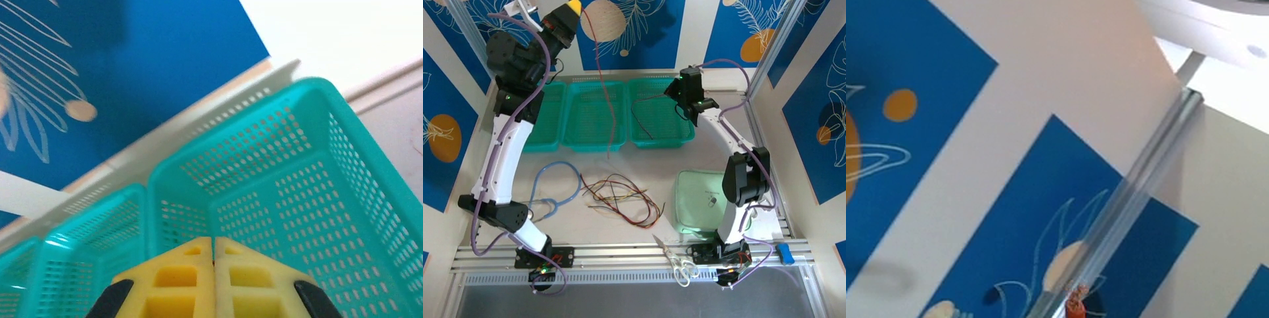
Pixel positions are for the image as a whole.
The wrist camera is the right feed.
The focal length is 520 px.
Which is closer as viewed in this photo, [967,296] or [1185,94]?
[967,296]

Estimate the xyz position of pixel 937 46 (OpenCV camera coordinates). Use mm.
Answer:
(-117, -109, 507)

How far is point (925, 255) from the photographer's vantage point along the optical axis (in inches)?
24.43

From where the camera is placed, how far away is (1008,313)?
0.81m

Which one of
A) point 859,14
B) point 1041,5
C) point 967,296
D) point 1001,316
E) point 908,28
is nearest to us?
point 859,14

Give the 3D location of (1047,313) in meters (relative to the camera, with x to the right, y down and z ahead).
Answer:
(-0.016, 0.258, 0.861)

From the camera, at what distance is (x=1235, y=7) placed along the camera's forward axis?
276.5cm

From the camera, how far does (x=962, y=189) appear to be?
617mm

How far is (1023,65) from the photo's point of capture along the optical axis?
0.60m

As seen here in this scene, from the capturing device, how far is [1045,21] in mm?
595

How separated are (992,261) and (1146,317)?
10.78 inches

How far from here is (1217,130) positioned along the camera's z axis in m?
0.87

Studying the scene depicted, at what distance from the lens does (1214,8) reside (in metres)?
2.84

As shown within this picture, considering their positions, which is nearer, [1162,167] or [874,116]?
[874,116]

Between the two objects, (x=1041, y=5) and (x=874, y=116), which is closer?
(x=874, y=116)

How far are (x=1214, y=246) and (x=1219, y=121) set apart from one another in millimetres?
215

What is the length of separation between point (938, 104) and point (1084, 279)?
0.45m

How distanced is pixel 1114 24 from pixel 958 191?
29.9cm

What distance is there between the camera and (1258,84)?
3.31 m

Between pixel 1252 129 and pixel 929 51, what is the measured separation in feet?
1.86

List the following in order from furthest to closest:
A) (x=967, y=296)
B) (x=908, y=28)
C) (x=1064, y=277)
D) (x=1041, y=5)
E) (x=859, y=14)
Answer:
(x=1064, y=277) > (x=967, y=296) > (x=1041, y=5) > (x=908, y=28) > (x=859, y=14)

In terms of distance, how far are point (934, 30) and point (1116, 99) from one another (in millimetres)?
339

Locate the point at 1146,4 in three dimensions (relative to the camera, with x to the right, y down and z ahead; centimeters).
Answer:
(57.2, -99.3, 332.0)
